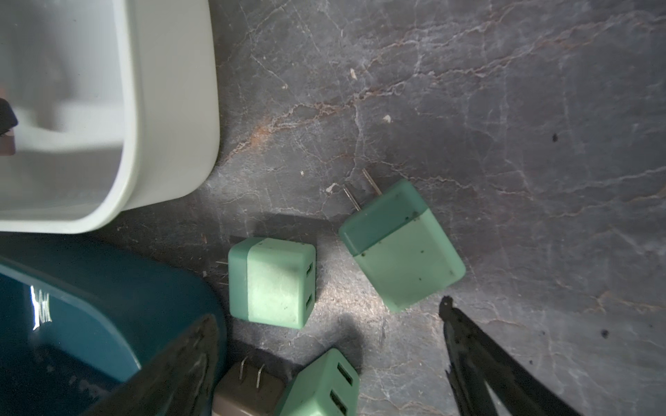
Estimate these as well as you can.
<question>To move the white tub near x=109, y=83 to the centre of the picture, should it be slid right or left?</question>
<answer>right</answer>
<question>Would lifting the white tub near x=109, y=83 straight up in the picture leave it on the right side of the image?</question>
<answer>no</answer>
